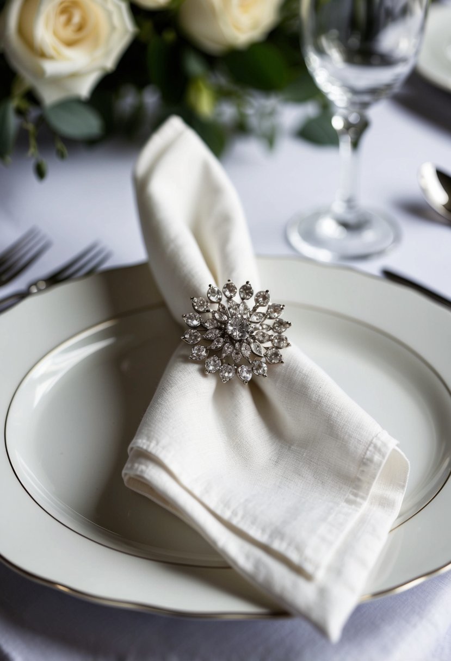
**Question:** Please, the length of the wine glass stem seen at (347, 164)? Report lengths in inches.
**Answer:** Approximately 2.9 in.

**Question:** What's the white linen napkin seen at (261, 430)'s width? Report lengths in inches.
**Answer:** Approximately 4.1 in.

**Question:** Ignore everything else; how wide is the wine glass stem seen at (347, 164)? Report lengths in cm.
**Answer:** Approximately 1.0 cm.

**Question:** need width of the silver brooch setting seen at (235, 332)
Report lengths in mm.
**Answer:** Approximately 49 mm.

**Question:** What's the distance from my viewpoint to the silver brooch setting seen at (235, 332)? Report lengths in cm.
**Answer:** Approximately 51.7 cm.

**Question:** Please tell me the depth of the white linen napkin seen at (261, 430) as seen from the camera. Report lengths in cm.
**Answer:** Approximately 50.2 cm.

